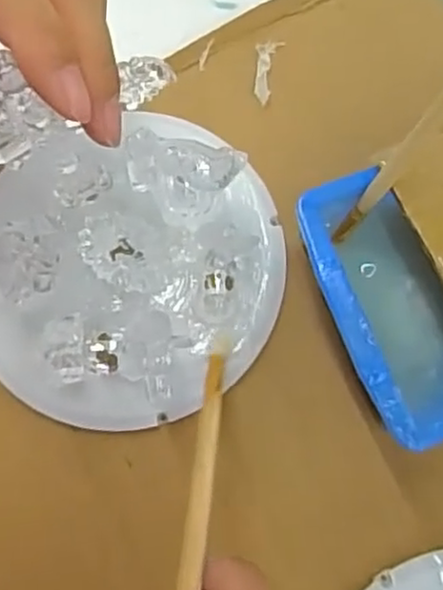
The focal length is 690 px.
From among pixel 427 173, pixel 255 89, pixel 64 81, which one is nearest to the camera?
pixel 64 81

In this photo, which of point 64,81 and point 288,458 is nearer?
point 64,81

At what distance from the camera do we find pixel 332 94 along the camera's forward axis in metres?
0.31

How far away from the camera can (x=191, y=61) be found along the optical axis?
1.020ft

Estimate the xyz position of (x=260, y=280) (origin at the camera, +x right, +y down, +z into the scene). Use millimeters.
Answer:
(16, -7, 289)

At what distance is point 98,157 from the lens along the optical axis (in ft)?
0.94

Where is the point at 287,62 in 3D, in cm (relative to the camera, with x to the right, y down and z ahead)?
(3.1, -10.9, 31.2)

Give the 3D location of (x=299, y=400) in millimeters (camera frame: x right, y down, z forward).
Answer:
(32, 42, 289)

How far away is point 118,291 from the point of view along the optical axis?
278 mm

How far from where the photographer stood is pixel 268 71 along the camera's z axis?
30.8cm

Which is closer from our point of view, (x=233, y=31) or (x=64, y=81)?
(x=64, y=81)

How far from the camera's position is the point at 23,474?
0.946 feet

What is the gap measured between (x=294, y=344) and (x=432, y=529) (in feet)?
0.28

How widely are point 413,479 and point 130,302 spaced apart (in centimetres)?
13.1

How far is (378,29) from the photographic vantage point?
1.032ft

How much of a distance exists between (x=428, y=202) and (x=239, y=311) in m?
0.09

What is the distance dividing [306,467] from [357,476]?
2.0 cm

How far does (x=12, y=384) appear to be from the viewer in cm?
28.3

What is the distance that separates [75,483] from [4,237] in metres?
0.10

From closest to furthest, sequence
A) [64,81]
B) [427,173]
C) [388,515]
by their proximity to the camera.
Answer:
[64,81], [427,173], [388,515]

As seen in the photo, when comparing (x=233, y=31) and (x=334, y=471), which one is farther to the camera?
(x=233, y=31)

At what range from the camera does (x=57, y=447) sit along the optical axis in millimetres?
288

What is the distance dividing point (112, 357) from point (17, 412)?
0.148ft
